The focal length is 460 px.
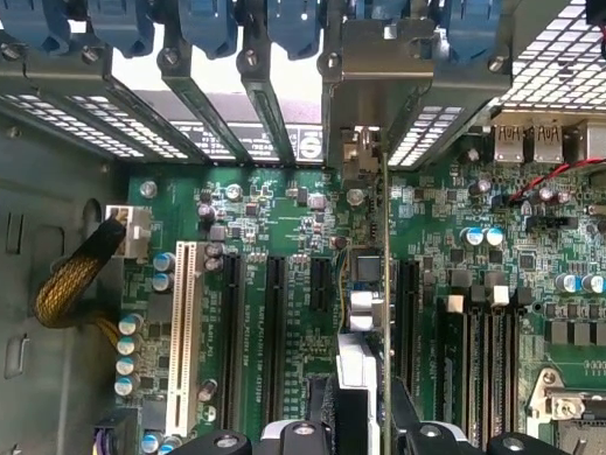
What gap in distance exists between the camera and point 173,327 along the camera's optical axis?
0.208 metres

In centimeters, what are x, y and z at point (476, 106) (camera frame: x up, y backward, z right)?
(3.4, -12.6, 4.9)

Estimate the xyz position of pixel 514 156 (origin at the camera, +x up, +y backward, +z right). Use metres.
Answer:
(0.032, -0.204, 0.096)

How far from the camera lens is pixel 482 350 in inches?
8.21

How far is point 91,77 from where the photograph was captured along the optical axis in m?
0.118

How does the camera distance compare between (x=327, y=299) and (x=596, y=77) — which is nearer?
(x=596, y=77)

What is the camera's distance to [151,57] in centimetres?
11.8

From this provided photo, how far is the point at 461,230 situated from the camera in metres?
0.218

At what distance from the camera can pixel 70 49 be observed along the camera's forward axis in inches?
4.59

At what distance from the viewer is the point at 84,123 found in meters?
0.157

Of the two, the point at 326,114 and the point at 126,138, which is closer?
the point at 326,114

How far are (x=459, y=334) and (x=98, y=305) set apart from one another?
15.7 cm

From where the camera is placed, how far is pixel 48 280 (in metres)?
0.156

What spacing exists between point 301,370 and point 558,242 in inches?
5.41

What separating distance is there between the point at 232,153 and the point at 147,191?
52mm

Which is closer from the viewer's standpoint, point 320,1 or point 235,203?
point 320,1

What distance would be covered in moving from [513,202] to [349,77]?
12.4 cm
